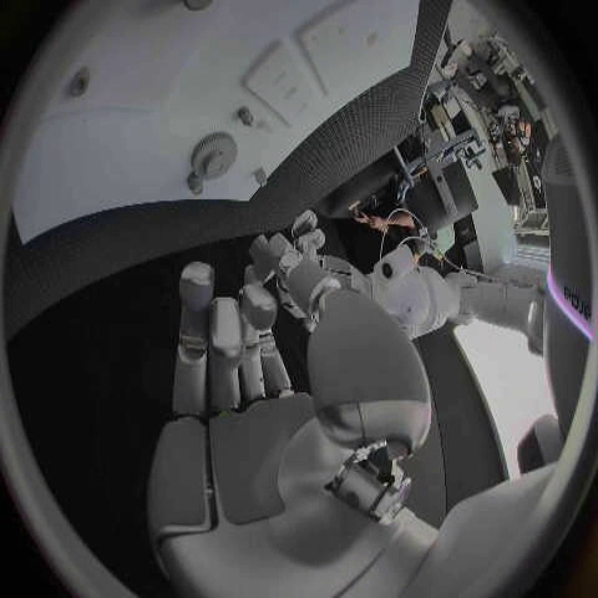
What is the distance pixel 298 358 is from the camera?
47.04 inches

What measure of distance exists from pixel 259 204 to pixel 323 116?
0.792 feet

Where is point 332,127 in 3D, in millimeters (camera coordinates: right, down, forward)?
(73, -263, 256)

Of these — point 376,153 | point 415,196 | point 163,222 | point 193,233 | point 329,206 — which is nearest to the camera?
point 163,222

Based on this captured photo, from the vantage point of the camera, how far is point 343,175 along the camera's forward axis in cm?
53.1

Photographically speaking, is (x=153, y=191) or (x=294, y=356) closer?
(x=153, y=191)

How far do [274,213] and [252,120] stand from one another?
38.3 centimetres

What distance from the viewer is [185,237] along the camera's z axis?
30.2cm

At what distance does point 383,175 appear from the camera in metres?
1.11

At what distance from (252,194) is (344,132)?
0.23 metres

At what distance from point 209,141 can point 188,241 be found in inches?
9.05

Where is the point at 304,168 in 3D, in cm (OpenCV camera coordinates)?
(2.6, -25.1, 36.3)

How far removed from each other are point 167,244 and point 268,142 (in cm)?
24.7

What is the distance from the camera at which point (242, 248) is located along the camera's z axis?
1.01 metres

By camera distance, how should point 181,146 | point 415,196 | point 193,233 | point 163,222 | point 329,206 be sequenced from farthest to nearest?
point 329,206 → point 415,196 → point 193,233 → point 163,222 → point 181,146

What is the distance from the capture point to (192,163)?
16.1 centimetres

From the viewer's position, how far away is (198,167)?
0.536 feet

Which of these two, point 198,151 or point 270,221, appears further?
point 270,221

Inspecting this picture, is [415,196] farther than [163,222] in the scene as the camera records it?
Yes

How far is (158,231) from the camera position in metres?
0.22

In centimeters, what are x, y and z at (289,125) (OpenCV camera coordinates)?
(-0.6, -20.6, 20.1)

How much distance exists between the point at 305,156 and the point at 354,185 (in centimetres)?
112.8

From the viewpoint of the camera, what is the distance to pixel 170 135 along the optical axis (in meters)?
0.11
